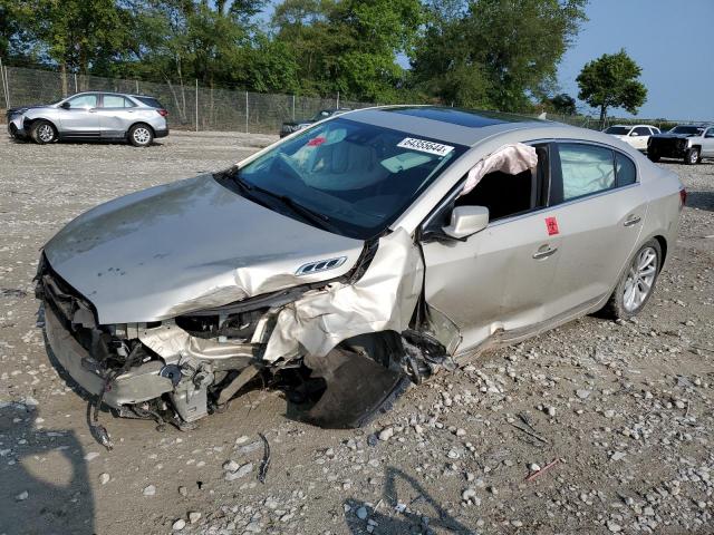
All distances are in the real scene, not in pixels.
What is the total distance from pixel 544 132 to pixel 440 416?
2.13 m

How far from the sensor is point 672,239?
5.45 m

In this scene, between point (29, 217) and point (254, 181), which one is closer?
point (254, 181)

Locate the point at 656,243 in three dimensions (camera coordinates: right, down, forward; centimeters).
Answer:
(269, -22, 527)

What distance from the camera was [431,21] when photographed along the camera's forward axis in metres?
46.0

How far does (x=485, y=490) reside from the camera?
2.90m

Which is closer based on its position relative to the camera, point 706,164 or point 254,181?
point 254,181

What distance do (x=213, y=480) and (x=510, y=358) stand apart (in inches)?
94.6

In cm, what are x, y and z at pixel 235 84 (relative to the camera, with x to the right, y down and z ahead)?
(-716, -1085, 3475)

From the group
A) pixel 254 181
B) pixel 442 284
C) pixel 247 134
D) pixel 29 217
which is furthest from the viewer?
pixel 247 134

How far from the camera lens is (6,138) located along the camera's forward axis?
57.7 ft

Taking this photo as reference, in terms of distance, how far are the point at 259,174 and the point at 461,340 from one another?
5.98 feet

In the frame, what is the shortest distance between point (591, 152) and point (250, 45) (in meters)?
33.8

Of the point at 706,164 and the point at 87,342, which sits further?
the point at 706,164

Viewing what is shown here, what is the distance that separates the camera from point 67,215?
7.67 meters

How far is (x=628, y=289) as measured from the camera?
5.18 m

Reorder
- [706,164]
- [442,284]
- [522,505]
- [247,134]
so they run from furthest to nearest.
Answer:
[247,134] > [706,164] > [442,284] > [522,505]

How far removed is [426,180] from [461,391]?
138 centimetres

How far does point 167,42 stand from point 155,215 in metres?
31.8

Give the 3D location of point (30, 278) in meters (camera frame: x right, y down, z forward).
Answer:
(-2.90, 0.09, 5.22)

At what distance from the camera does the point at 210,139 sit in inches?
995

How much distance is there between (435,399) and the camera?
145 inches

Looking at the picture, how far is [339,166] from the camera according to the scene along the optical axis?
13.0 feet
